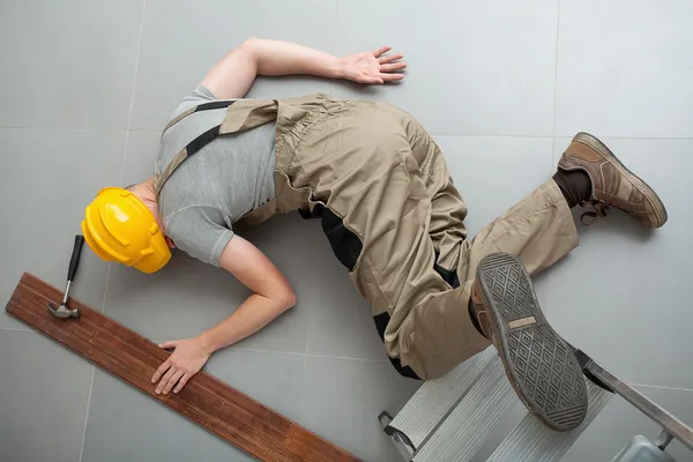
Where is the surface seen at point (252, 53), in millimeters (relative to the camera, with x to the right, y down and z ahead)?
(-218, -411, 1413)

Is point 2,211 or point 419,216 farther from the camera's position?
point 2,211

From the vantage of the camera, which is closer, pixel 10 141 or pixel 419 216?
pixel 419 216

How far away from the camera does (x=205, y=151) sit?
48.0 inches

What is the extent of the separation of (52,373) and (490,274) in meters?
1.13

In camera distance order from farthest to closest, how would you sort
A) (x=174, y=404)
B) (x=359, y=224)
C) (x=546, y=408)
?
(x=174, y=404)
(x=359, y=224)
(x=546, y=408)

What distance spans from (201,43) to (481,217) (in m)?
0.82

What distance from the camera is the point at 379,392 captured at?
4.43ft

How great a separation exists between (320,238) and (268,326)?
237 millimetres

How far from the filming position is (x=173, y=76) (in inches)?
60.4

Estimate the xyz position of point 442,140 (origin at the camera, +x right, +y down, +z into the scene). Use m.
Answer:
(0.22, -0.21, 1.40)

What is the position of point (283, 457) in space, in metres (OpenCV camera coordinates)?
(-0.14, 0.50, 1.36)

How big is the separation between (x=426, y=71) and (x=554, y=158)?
355 mm

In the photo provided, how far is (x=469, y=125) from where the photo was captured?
4.56 feet

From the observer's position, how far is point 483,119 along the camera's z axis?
1.39 meters

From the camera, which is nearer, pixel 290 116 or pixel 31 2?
pixel 290 116

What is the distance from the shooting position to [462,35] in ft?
4.65

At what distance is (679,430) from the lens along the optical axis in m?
0.79

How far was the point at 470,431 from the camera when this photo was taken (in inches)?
43.4

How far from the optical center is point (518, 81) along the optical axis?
138 cm

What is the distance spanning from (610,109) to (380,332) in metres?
0.71

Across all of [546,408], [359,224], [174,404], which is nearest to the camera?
[546,408]

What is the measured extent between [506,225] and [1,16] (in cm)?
143
